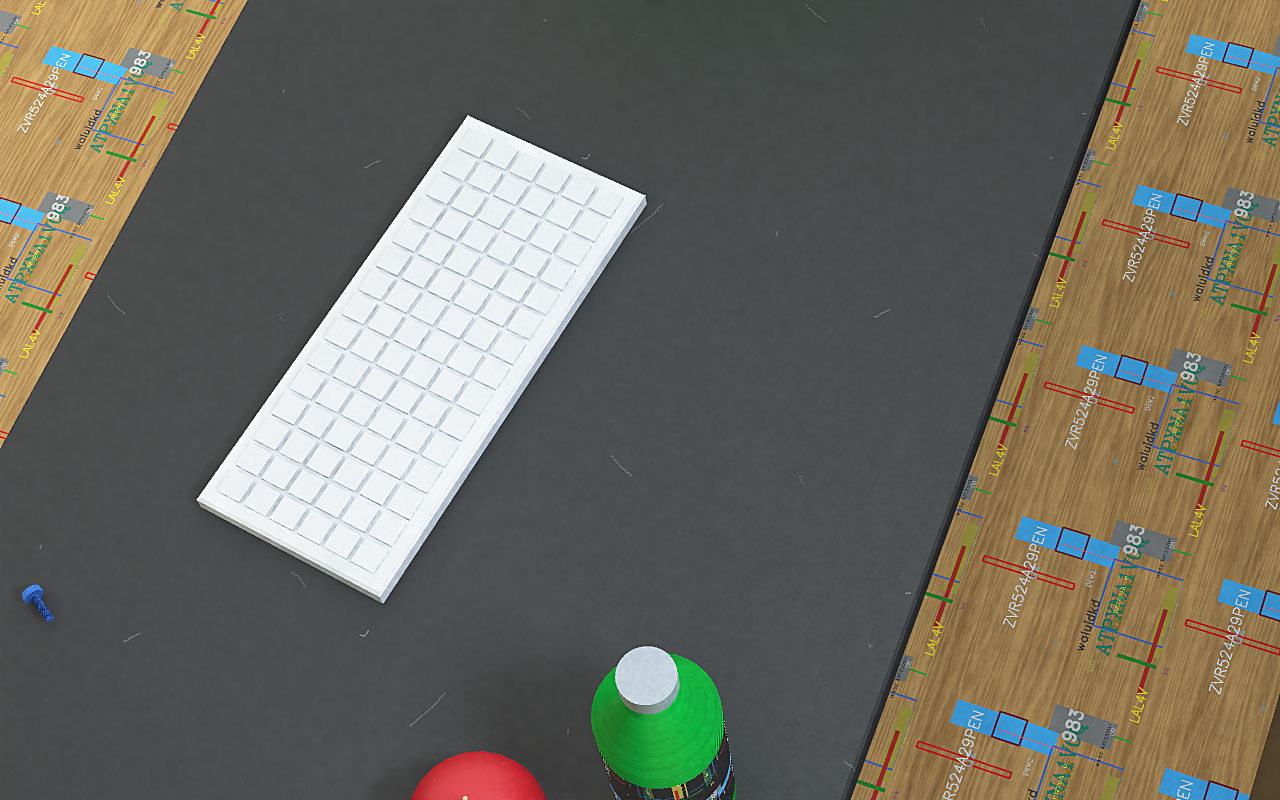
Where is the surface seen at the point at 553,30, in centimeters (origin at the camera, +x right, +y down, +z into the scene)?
(-5.6, -23.9, 154.8)

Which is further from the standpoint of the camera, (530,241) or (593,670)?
(530,241)

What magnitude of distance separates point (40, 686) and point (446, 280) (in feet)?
1.10

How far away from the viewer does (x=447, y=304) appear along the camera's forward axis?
4.744 feet

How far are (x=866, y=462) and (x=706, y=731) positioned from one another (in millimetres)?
261

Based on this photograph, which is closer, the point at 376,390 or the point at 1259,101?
the point at 376,390

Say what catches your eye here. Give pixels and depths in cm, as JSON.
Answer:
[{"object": "bottle", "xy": [662, 730], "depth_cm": 116.6}]

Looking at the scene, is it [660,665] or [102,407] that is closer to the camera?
[660,665]

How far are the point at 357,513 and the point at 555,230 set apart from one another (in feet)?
0.71

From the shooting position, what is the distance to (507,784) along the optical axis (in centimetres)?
125.2

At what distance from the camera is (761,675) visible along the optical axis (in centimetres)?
133.5

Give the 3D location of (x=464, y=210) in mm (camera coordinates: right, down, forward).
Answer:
(-108, -116, 1472)

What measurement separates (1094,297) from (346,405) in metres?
0.99

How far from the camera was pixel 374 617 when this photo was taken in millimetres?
1373

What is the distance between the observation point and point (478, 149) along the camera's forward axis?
1.49m

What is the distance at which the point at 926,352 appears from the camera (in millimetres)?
1417

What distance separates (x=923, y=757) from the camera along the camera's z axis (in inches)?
79.65

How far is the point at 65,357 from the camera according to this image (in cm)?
147.1
